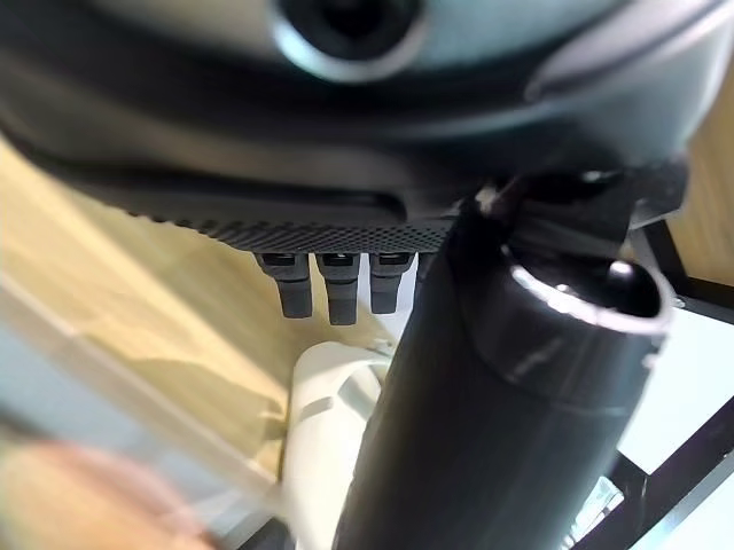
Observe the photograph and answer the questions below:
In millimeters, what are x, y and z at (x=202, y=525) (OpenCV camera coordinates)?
(-203, 266, 389)

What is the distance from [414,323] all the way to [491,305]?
1.7cm

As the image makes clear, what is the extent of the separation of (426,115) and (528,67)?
13 mm

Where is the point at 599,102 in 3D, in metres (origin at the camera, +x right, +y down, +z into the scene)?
(0.027, -0.023, 0.043)

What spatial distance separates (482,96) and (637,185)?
3.1cm

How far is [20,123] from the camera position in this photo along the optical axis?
0.141 ft

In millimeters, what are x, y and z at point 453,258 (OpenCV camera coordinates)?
(12, -5, 57)

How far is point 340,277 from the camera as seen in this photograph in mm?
152

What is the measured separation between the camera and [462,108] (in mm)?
42

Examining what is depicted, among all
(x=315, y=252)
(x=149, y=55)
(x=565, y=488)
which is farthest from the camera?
(x=315, y=252)

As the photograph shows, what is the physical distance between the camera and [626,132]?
0.047 m

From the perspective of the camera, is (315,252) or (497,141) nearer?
(497,141)

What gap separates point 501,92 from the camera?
0.137ft

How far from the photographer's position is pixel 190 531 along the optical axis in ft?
1.258

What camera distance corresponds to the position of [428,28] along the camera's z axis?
1.45 inches

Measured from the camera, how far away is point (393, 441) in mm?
64

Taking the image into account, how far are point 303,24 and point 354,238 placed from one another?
51mm

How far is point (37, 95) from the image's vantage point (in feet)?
0.129

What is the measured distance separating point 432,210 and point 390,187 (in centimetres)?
1.0

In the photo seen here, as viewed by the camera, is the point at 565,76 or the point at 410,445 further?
the point at 410,445

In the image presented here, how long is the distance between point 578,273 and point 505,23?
38 mm

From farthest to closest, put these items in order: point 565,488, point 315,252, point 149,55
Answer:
point 315,252 → point 565,488 → point 149,55

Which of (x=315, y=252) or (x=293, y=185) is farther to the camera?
(x=315, y=252)
